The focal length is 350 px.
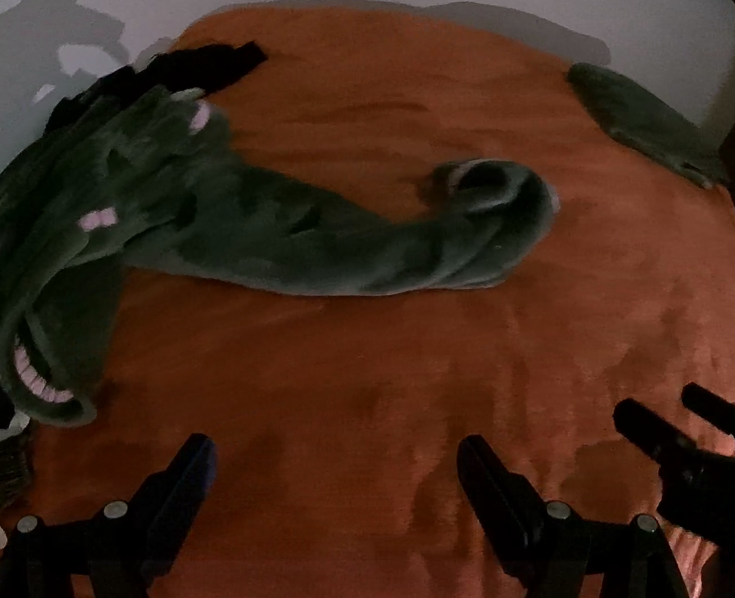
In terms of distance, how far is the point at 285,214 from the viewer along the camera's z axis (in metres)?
0.297

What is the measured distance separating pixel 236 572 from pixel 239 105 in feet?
1.770

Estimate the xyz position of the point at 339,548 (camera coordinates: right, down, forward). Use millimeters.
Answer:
(-16, 172, 194)

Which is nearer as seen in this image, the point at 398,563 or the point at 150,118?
the point at 398,563

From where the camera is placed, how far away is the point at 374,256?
0.865 ft

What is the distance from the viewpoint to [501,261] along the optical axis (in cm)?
27.7

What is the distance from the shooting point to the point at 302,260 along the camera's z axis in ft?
0.883

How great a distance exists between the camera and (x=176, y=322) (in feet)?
0.859

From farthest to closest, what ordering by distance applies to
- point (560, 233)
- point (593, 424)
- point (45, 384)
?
1. point (560, 233)
2. point (593, 424)
3. point (45, 384)

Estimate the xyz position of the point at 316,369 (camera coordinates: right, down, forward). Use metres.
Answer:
(-0.038, 0.053, 0.254)

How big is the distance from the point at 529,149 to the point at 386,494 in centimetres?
44.2

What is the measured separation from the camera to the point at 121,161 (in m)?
0.251

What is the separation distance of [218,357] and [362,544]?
0.179m

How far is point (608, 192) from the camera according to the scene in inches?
15.22

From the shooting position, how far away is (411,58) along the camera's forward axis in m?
0.501

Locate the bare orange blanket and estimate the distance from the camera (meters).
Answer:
(367, 366), 0.257 meters

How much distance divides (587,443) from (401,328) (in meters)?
0.197
